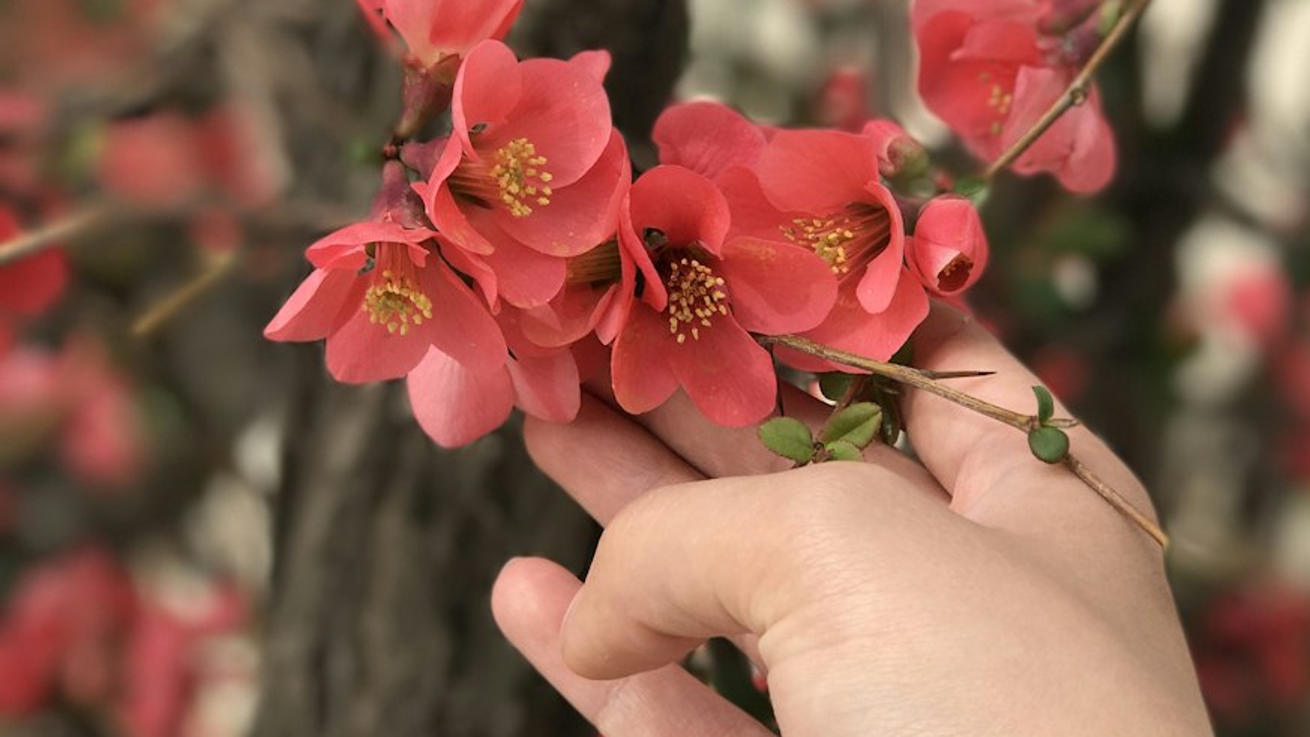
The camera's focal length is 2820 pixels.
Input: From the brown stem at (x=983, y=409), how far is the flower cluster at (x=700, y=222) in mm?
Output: 46 millimetres
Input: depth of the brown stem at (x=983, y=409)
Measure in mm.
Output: 355 millimetres
